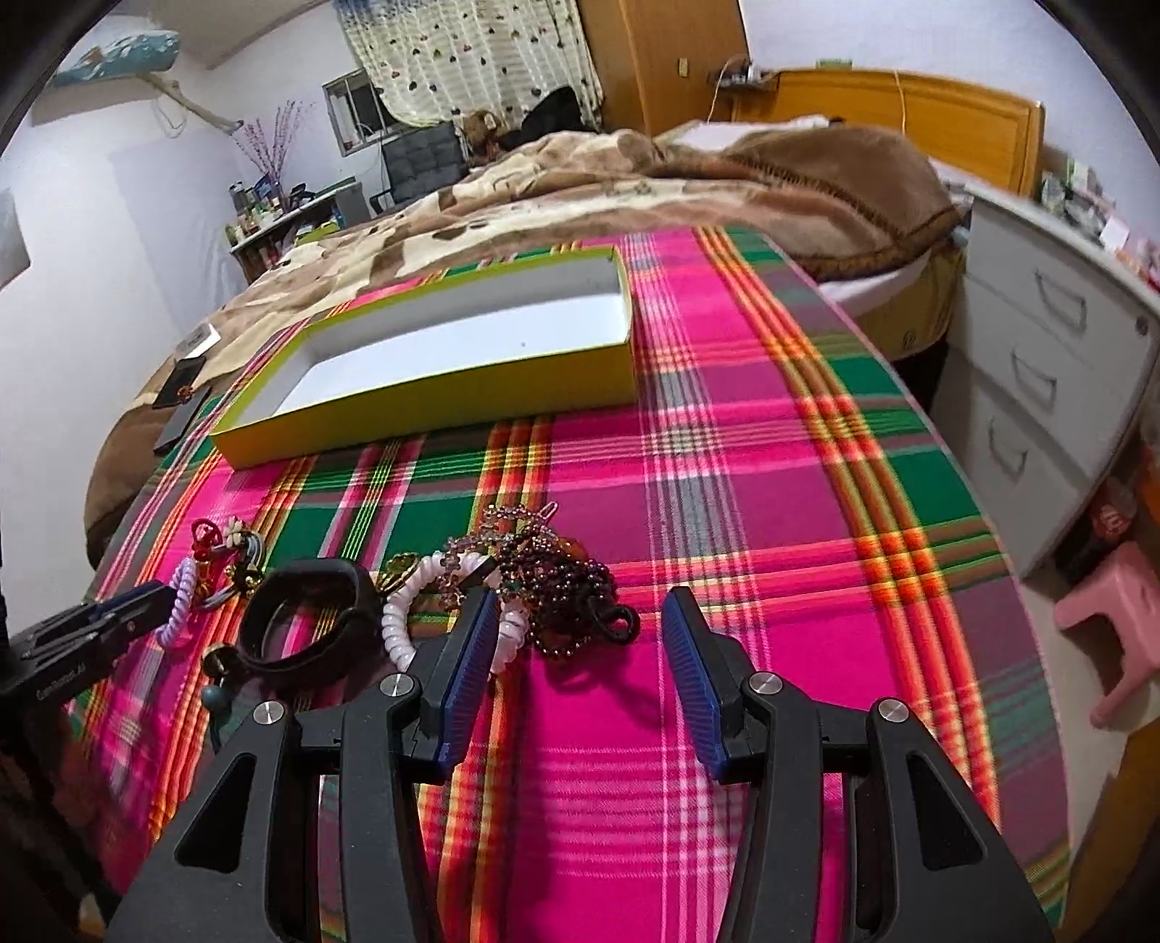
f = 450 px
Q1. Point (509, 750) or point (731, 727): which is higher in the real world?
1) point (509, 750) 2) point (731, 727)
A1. 2) point (731, 727)

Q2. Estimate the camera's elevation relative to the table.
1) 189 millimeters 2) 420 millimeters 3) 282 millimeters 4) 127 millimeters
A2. 4) 127 millimeters

